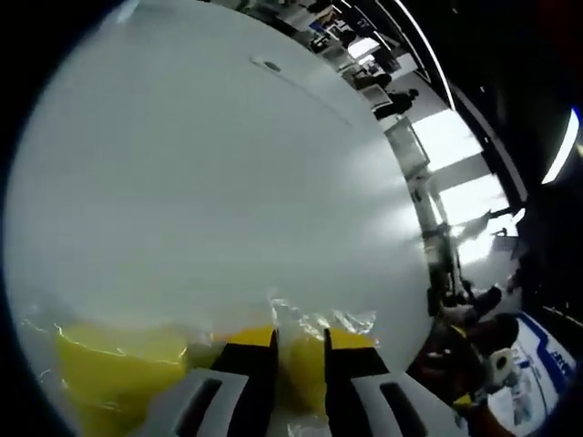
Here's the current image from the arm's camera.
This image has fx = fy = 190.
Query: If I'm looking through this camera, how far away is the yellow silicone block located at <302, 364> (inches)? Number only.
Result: 5.6
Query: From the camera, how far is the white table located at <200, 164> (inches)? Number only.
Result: 5.1
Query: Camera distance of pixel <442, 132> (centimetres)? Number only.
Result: 348.8
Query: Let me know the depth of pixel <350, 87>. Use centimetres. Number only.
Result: 70.9
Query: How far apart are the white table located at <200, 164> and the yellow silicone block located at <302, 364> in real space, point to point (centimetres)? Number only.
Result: 18.6
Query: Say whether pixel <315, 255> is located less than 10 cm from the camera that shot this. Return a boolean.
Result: false
